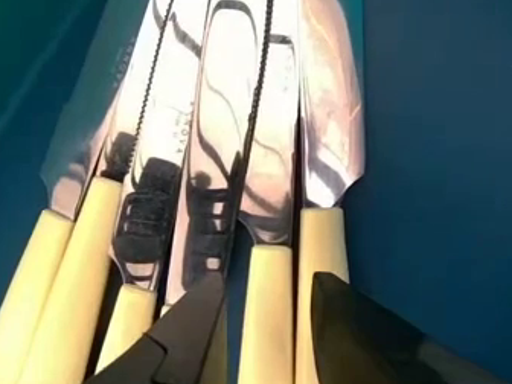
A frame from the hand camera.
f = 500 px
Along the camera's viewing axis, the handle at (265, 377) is 0.12 m out.
